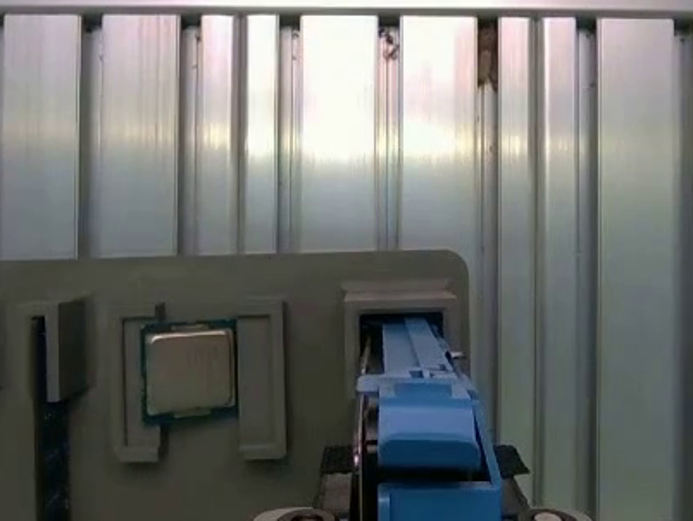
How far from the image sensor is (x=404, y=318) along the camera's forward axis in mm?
237

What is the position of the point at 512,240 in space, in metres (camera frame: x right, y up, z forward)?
(0.067, 0.008, 0.274)

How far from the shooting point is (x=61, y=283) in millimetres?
268

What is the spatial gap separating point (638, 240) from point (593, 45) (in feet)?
0.268

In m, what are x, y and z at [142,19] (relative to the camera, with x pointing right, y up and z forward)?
(-0.082, 0.097, 0.272)

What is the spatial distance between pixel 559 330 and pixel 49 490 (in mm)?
202

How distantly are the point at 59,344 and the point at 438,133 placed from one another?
0.163 meters

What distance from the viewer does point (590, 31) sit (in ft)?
0.891

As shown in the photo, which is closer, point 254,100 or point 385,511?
point 385,511

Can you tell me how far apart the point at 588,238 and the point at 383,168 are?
0.088 metres

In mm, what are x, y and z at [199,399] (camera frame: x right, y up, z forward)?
(-55, -51, 261)

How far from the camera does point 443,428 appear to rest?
0.127 meters

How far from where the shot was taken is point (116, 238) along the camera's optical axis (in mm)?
277

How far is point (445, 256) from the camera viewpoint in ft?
0.872

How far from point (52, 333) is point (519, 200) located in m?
0.183

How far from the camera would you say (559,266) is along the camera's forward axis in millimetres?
274

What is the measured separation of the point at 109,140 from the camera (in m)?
0.276

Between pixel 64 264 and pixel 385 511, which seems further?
pixel 64 264

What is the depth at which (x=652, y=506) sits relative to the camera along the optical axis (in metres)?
0.277

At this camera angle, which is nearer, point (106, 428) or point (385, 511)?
point (385, 511)

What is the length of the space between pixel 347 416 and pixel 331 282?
0.052 metres
